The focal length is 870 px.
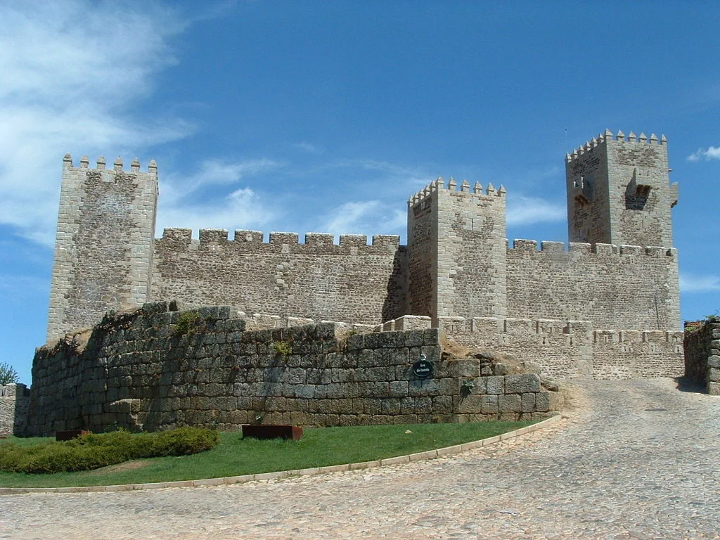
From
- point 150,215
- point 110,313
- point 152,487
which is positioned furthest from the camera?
point 150,215

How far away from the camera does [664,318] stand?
3653cm

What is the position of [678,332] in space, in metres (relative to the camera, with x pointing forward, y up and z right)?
(25.69, -1.87, 9.47)

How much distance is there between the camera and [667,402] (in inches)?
619

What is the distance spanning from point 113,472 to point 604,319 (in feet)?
85.5

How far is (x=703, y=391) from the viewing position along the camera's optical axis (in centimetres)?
1708

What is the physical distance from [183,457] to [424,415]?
412cm

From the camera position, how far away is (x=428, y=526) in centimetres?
852

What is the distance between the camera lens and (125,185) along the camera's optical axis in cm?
3067

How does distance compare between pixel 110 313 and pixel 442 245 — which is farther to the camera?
pixel 442 245

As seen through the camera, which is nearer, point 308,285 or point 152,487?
point 152,487

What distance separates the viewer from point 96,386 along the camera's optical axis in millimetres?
20375

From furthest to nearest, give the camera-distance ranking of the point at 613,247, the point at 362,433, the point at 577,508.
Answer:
the point at 613,247 → the point at 362,433 → the point at 577,508

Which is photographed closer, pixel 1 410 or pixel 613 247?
pixel 1 410

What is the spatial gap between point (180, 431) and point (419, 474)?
17.2 ft

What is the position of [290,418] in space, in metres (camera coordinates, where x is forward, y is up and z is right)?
(16.25, -2.79, -1.30)

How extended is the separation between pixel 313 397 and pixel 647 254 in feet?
82.2

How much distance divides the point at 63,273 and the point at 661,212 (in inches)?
1043

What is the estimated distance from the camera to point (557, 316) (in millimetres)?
35219

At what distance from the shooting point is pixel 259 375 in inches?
661

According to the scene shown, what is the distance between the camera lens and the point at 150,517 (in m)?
9.76

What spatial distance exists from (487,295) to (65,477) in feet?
69.9

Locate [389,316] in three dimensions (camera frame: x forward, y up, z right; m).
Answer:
(34.03, -1.81, 1.15)
